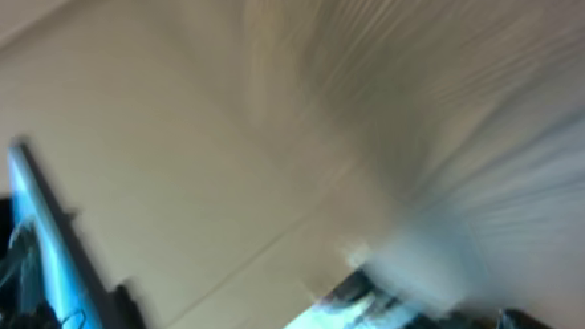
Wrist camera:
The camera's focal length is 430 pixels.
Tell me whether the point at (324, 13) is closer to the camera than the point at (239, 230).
Yep.
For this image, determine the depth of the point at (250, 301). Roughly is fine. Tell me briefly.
0.85 meters from the camera.
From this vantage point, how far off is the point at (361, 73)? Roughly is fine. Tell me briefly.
It's 0.27 meters away.
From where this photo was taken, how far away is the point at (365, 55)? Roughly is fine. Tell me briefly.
I'd estimate 0.25 meters.
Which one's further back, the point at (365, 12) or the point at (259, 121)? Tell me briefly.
Probably the point at (259, 121).
